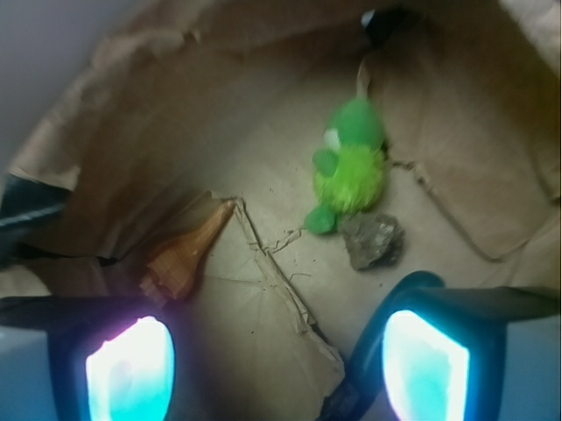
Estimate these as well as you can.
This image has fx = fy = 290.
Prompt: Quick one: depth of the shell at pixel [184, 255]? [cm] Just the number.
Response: 18.3

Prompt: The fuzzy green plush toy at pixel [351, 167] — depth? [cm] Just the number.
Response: 15.3

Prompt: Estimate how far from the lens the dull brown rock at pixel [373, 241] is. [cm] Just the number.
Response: 15.0

